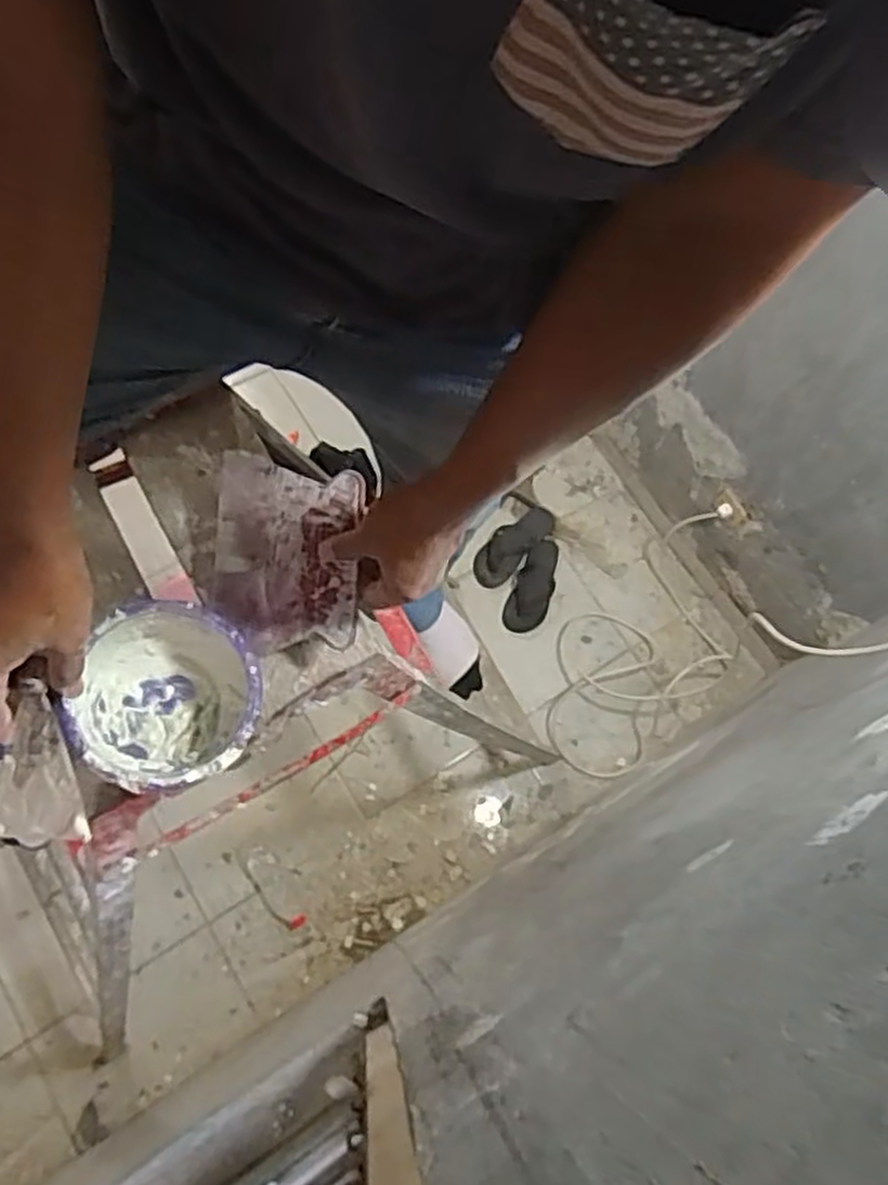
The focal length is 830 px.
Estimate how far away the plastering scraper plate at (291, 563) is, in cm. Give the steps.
Edges: (265, 458), (267, 650)
True size ≈ 15.2 cm
Size in pixels = √((267 − 265)² + (650 − 458)²) = 192 px
Depth = focal length × true size ÷ size in pixels = 830 × 15.2 ÷ 192 = 65.7 cm
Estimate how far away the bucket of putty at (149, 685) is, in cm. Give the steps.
Edges: (60, 699), (263, 699)
True size ≈ 14.5 cm
Size in pixels = 263 − 60 = 203 px
Depth = focal length × true size ÷ size in pixels = 830 × 14.5 ÷ 203 = 59.3 cm
